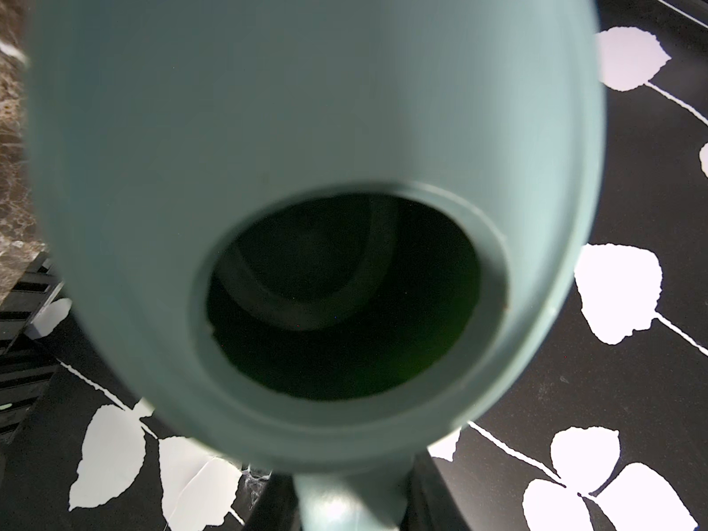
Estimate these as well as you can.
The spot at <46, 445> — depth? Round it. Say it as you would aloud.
thirty-two centimetres
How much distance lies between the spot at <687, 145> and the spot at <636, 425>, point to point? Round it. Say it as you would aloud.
twenty-nine centimetres
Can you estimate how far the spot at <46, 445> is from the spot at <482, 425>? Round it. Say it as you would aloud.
forty-seven centimetres
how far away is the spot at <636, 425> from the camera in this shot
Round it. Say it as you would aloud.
thirty centimetres
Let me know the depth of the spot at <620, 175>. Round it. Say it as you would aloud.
thirty-four centimetres
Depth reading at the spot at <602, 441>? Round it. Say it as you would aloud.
thirty centimetres
